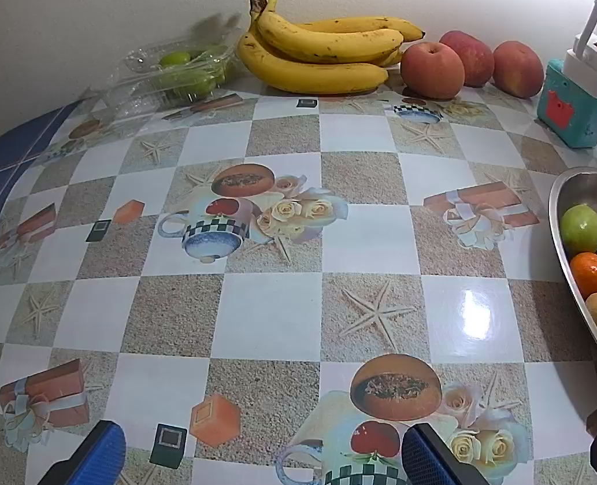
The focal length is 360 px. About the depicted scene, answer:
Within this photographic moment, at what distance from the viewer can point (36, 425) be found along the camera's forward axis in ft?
0.574

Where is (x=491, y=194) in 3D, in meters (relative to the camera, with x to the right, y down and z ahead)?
(0.163, -0.048, 0.270)

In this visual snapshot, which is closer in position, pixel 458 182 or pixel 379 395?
pixel 379 395

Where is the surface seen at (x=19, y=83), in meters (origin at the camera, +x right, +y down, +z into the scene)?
(-0.484, -0.334, 0.460)

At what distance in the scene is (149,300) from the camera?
0.232m

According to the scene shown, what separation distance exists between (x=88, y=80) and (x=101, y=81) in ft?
0.405

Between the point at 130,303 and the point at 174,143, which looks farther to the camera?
the point at 174,143

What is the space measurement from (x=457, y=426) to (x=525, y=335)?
0.081m

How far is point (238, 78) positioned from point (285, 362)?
0.380 meters

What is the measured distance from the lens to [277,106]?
364mm

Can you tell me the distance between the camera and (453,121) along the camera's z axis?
1.100 feet

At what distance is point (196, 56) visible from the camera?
0.435 meters

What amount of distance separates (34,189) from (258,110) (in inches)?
10.89

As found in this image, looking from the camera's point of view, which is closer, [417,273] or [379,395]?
[379,395]

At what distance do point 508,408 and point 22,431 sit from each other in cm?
33.0

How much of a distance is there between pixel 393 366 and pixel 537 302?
121mm

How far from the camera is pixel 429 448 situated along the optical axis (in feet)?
0.284

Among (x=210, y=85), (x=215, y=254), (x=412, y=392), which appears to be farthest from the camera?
(x=210, y=85)

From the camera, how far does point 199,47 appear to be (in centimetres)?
43.9

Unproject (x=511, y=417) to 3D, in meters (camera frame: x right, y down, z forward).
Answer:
(0.130, 0.093, 0.164)

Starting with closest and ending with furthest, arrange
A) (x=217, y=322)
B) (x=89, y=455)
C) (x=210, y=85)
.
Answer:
(x=89, y=455)
(x=217, y=322)
(x=210, y=85)

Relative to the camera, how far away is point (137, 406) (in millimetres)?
184

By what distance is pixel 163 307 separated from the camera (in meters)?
0.228
